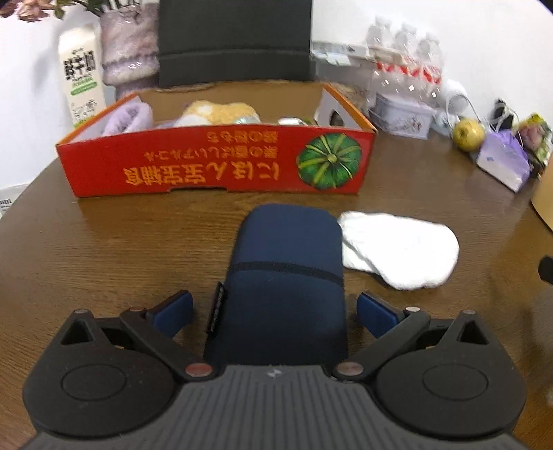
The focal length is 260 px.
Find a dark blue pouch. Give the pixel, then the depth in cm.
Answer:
(284,273), 14.5 cm

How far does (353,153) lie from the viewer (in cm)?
21.6

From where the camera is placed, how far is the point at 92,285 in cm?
15.8

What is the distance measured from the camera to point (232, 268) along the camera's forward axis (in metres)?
0.150

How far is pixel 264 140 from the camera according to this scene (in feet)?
0.677

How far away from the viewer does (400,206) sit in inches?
9.50

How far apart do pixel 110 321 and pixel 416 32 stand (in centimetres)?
65.1

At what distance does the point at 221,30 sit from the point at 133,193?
0.293 meters

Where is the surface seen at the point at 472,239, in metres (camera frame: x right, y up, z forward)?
(0.205, -0.009, 0.209)

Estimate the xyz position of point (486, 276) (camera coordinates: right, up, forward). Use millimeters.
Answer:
(191, -42, 173)

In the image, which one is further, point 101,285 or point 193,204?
point 193,204

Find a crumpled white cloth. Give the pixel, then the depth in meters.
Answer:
(397, 252), 0.170 meters

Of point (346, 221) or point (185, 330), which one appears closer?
point (185, 330)

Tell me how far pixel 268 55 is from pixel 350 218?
0.310 meters

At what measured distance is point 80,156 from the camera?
0.200 m

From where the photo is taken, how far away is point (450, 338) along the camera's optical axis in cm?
6.5

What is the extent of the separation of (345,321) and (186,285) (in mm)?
105

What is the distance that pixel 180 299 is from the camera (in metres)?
0.123

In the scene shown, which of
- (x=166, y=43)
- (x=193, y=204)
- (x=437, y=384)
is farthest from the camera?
(x=166, y=43)
